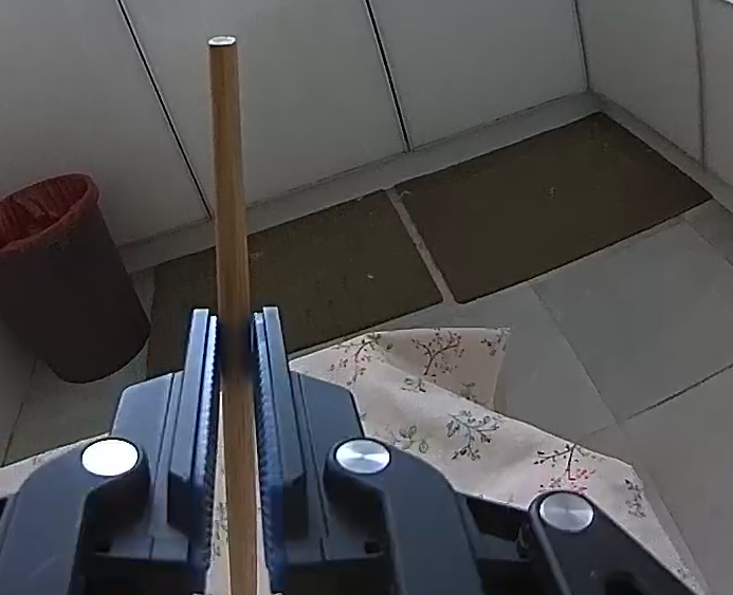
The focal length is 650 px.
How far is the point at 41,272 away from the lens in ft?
2.945

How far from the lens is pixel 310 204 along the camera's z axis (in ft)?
4.156

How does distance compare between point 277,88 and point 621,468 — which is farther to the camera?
point 277,88

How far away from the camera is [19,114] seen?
3.326ft

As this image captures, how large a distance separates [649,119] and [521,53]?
0.283m

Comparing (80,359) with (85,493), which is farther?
(80,359)

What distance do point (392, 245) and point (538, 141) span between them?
1.317 feet

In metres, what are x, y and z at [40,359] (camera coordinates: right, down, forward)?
(-0.605, 0.137, 1.125)

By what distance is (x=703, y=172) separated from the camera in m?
0.986

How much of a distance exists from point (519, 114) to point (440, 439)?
91.8 centimetres

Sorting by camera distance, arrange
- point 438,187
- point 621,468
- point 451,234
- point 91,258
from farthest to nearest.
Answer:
point 438,187
point 451,234
point 91,258
point 621,468

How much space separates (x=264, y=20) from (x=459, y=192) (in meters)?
0.487

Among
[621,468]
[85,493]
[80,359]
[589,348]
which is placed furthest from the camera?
[80,359]

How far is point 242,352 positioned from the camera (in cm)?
12.2

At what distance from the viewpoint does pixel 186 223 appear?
1.227 m

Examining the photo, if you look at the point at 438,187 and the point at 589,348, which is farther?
the point at 438,187

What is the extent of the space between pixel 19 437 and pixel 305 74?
0.808 m

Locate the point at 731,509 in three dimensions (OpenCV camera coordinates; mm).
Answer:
(409, 250, 615)

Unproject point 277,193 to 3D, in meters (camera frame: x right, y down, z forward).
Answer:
(-0.170, -0.199, 1.233)

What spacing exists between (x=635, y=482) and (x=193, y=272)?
3.200 ft

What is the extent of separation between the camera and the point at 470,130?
124.3cm

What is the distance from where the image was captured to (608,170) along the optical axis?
1145mm

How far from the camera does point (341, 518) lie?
81mm
